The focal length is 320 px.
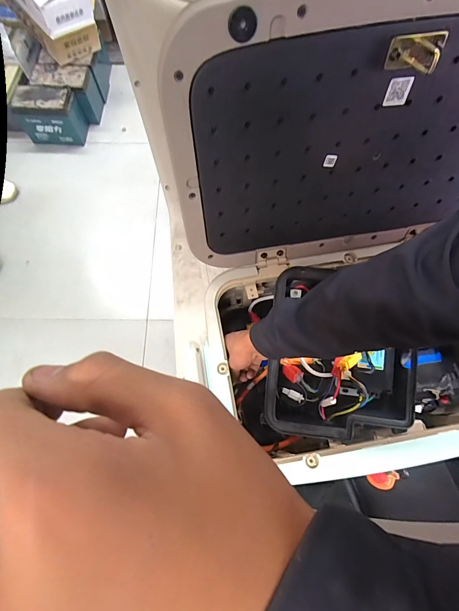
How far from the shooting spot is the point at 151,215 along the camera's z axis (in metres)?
1.461

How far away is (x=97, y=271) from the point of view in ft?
4.125

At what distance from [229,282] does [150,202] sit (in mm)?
1052

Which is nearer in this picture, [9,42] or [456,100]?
[456,100]

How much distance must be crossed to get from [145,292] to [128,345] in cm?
23.6

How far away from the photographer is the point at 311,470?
0.492 metres

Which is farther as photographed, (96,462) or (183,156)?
(183,156)

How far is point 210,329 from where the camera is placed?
569mm

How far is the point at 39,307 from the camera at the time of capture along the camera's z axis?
1.213 m

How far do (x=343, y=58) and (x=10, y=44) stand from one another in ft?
5.579

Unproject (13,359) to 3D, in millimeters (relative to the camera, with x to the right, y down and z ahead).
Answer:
(-751, 189, 1121)

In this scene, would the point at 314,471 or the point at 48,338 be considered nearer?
the point at 314,471

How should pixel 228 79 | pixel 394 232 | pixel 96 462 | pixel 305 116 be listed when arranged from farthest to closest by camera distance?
pixel 394 232
pixel 305 116
pixel 228 79
pixel 96 462

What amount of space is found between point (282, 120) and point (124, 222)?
114.5 cm

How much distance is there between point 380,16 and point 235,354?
447 millimetres

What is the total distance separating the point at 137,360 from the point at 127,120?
4.097 feet

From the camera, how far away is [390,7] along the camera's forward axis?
336 millimetres

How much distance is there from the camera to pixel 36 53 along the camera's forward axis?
1.476 meters

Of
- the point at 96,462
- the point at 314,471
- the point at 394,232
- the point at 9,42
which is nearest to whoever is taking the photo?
the point at 96,462

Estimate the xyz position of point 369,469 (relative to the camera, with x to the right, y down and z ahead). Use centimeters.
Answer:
(21.4, 25.0, 49.3)

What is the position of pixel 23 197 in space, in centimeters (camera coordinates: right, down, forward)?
(-89.5, -46.9, 140.7)

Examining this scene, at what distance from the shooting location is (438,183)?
53.5 centimetres

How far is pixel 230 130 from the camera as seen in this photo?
40.7 cm
